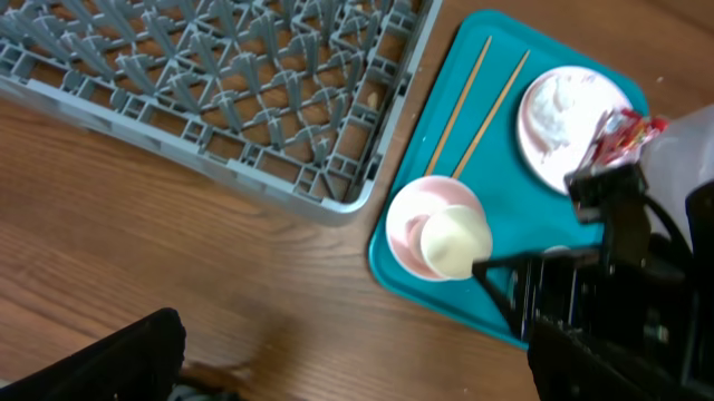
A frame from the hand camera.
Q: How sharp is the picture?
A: Somewhat soft and slightly blurry.
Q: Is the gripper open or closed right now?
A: The gripper looks open, with its dark fingers spread apart at the bottom of the view.
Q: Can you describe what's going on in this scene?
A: A wooden table holds a gray dish rack and a teal tray, seen from above. On the tray are a pair of chopsticks, a pink dish with a pale cup tipped in it, and a pale plate with something white on it. A black robotic device reaches in from the right, near a shiny red wrapper, and dark gripper fingers show at the bottom.
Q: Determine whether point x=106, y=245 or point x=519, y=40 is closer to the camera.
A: Point x=106, y=245 is nearer.
